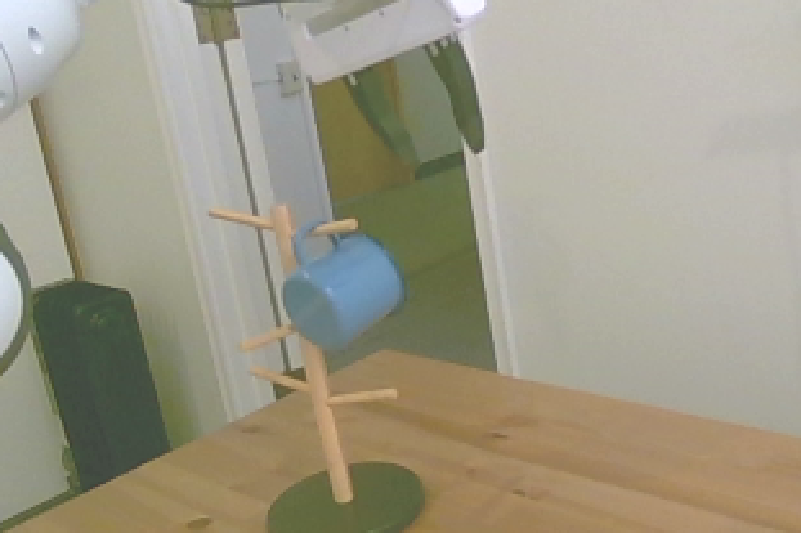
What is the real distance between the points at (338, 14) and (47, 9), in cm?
31.3
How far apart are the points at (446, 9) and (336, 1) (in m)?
0.118
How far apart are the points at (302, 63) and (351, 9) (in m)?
0.087
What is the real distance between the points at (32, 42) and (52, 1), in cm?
2.8
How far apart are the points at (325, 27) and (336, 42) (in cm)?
1.7
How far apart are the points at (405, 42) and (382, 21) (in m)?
0.026
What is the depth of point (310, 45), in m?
0.891
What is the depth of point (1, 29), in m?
0.551
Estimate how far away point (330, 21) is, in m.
0.868
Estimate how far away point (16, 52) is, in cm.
55.8
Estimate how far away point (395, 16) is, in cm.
82.3
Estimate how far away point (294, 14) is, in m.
0.883
